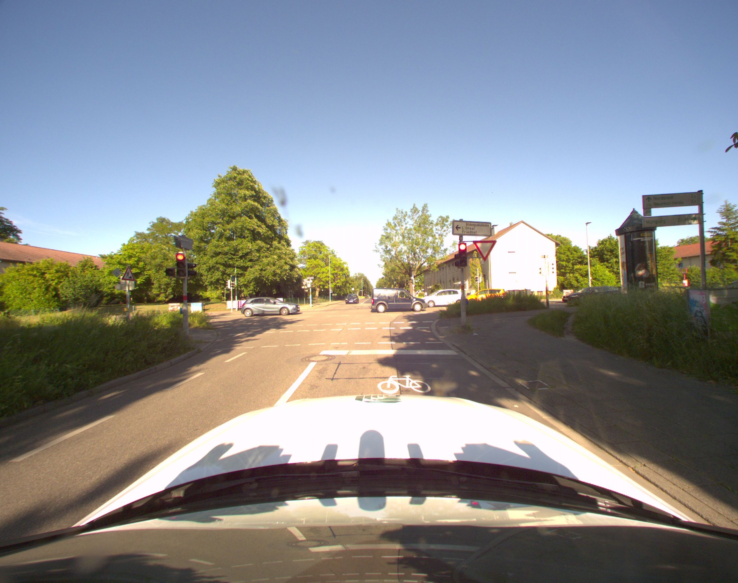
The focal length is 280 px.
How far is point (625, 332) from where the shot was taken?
19.1 feet

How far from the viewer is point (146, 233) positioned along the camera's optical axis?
4493 cm

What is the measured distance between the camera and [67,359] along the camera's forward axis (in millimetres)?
4861

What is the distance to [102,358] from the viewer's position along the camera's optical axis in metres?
5.32

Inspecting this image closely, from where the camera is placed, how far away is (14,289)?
29425 mm

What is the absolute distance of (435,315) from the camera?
16396 mm

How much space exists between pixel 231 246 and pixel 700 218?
32484mm

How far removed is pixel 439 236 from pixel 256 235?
22858mm

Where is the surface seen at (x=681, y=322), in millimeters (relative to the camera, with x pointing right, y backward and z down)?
(5422, -4874, 559)

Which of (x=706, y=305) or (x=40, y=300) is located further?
(x=40, y=300)

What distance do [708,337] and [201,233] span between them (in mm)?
34208

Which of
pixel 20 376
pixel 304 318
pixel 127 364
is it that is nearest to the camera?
pixel 20 376

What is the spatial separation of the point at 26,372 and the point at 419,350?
690 centimetres

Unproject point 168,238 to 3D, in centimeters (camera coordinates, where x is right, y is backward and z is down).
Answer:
(-3490, -4675, -849)

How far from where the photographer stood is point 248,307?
20.5m

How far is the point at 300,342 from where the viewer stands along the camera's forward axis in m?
8.51

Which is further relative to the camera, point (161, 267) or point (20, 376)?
point (161, 267)

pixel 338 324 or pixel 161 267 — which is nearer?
pixel 338 324

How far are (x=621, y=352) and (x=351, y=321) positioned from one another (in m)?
10.4

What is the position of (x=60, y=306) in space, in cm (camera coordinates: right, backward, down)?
(-3539, -3115, 185)

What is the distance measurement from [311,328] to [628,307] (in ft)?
34.1

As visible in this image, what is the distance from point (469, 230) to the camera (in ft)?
31.9

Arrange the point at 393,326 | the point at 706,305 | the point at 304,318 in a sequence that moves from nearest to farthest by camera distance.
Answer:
the point at 706,305 < the point at 393,326 < the point at 304,318
